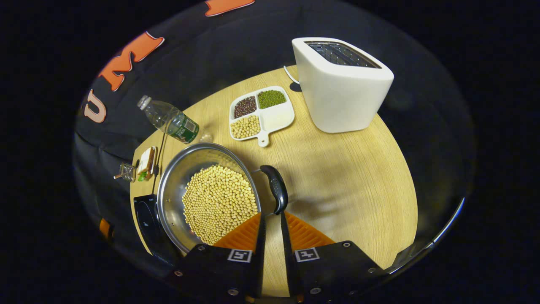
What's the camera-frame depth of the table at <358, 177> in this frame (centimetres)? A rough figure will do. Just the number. 20
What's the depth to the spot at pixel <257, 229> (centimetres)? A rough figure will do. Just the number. 10
